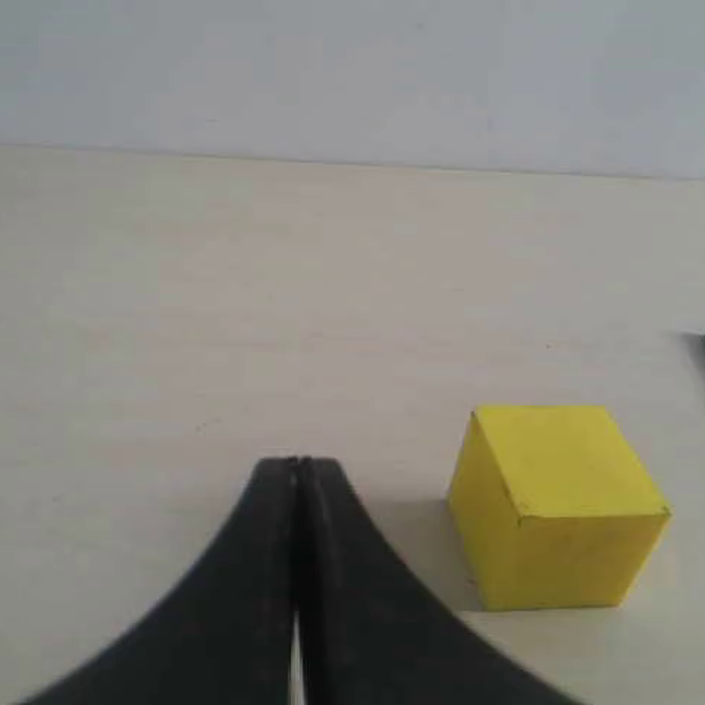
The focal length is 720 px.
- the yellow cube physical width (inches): 3.8
